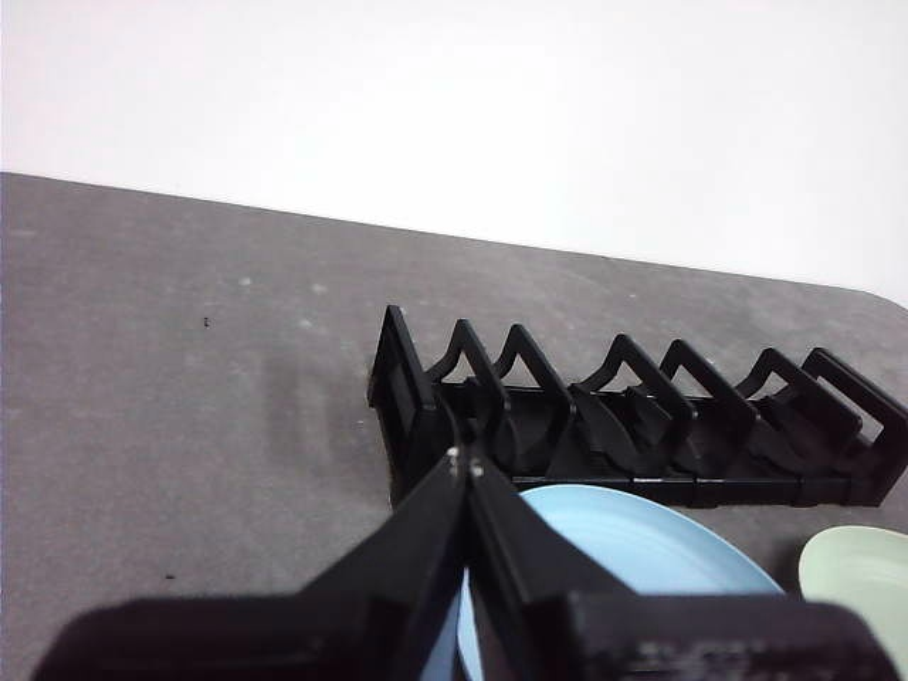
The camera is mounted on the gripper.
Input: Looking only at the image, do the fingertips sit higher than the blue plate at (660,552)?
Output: Yes.
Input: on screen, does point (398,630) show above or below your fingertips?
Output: Point (398,630) appears below the fingertips in the picture.
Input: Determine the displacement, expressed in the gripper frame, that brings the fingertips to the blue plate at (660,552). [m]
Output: Shift 0.117 m to the right, 0.182 m down and 0.203 m forward.
